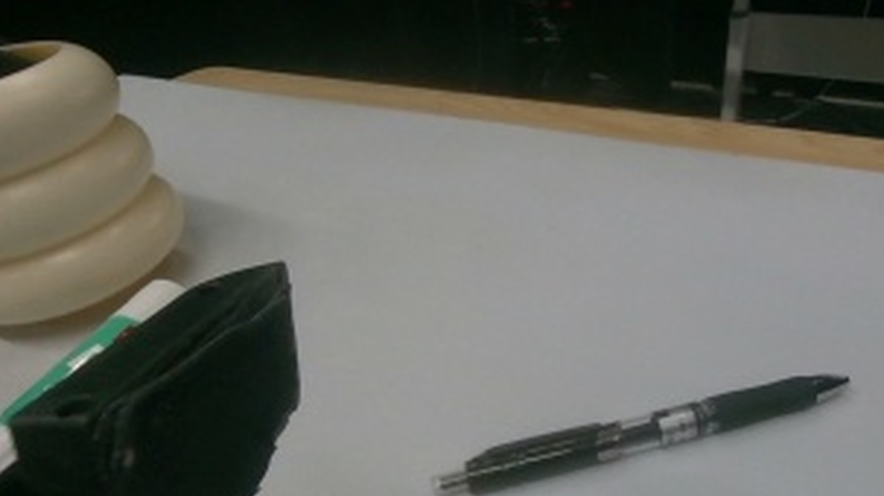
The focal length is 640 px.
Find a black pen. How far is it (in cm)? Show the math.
Position in the image: (541, 456)
Edge pixels: (435, 484), (844, 379)
Apparent span = sqrt((844 - 435)^2 + (484 - 379)^2) = 422 px
Real span ≈ 14.7 cm
Distance from the camera = focal length * real span / apparent span = 640 * 14.7 / 422 = 22.3 cm
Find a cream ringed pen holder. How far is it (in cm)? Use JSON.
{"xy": [51, 214], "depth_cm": 25.3}
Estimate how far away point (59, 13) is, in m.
1.26
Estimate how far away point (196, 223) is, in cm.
36.6
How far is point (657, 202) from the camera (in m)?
0.35
